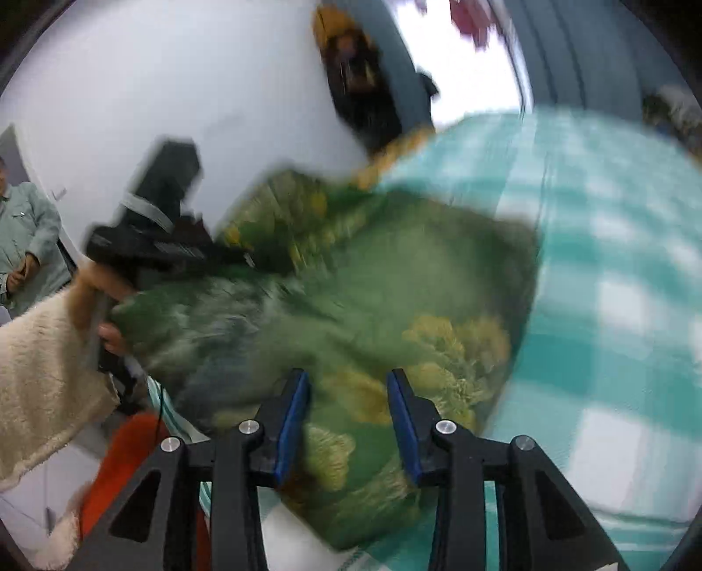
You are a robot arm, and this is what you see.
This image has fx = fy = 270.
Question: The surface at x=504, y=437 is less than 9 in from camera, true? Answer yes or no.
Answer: Yes

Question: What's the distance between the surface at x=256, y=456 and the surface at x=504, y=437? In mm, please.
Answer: Roughly 168 mm

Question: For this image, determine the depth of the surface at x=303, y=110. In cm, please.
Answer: Roughly 181.0 cm

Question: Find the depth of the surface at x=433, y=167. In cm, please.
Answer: Roughly 47.3 cm

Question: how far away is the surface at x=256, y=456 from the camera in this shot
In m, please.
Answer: Roughly 0.065 m

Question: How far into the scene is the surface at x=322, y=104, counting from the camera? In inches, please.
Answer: Roughly 74.9 in

